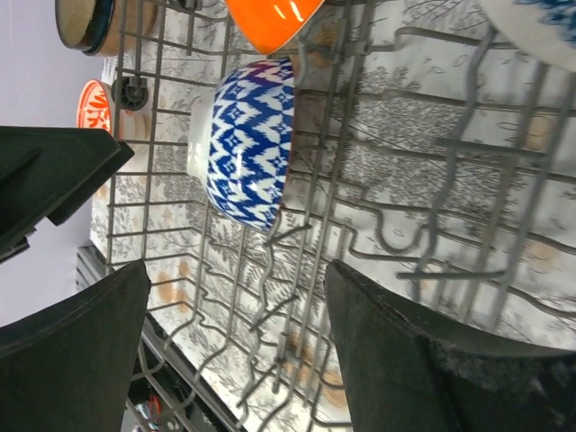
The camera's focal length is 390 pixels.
To line up with the orange bowl at (x=269, y=20), the gripper should sidestep right.
The patterned bowl at (x=240, y=128) is the target; the vertical direction the orange bowl at (x=269, y=20) needs to travel in the image is down.
